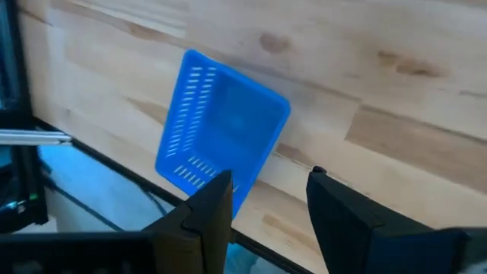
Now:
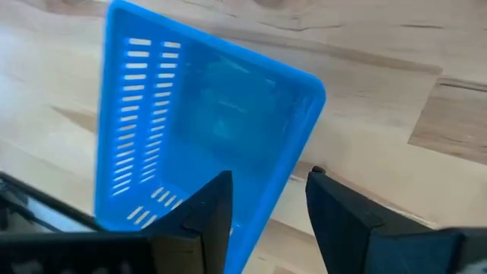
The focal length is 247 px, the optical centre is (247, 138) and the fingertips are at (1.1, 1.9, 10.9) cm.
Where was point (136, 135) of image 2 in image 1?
[184, 125]
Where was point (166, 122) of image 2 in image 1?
[201, 118]
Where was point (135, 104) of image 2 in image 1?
[187, 107]
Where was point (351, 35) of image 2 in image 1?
[315, 74]
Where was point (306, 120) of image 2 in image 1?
[279, 121]
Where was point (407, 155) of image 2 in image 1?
[343, 146]
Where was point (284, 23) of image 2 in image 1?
[279, 63]
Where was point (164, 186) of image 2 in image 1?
[197, 155]
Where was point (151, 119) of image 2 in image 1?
[193, 116]
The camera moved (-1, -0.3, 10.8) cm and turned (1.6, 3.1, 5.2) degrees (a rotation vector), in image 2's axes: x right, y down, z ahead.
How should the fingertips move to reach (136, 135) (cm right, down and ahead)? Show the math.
Match in image 1: (184, 125)
Lens distortion: small
Corrected for the turn = (184, 125) rotated by (-1.6, -3.1, -5.2) degrees = (169, 138)
Parallax in x = 169 - 136 = 33 px
Pixels from centre = 169 - 247 = -78 px
Depth = (focal length * move right - pixels from centre * move ahead) / parallax = (247 * (-1) - (-78) * 10.8) / 33 = (-247 - (-842.4)) / 33 = 595.4 / 33 = 18.0 cm
Right of the camera = (x - centre x) * depth / focal length = (136 - 247) * 18.0 / 247 = -8.1 cm
Down from the camera = (y - centre y) * depth / focal length = (135 - 138) * 18.0 / 247 = -0.2 cm
From the fingertips = (right, down, depth) - fingertips = (-8.1, -0.2, 18.0) - (1.1, 1.9, 10.9) = (-9.2, -2.1, 7.1) cm
Is that point where the fingertips would close? no
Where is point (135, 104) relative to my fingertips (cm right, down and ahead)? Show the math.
Match in image 1: (187, 107)
Lens distortion: small
Corrected for the turn = (187, 107) rotated by (-1.6, -3.1, -5.2) degrees = (171, 120)
Parallax in x = 171 - 135 = 36 px
Pixels from centre = 171 - 247 = -76 px
Depth = (focal length * move right - pixels from centre * move ahead) / parallax = (247 * (-1) - (-76) * 10.8) / 36 = (-247 - (-820.8)) / 36 = 573.8 / 36 = 15.9 cm
Right of the camera = (x - centre x) * depth / focal length = (135 - 247) * 15.9 / 247 = -7.2 cm
Down from the camera = (y - centre y) * depth / focal length = (104 - 138) * 15.9 / 247 = -2.2 cm
From the fingertips = (right, down, depth) - fingertips = (-7.2, -2.2, 15.9) - (1.1, 1.9, 10.9) = (-8.3, -4.1, 5.0) cm
Is that point where the fingertips would close? no
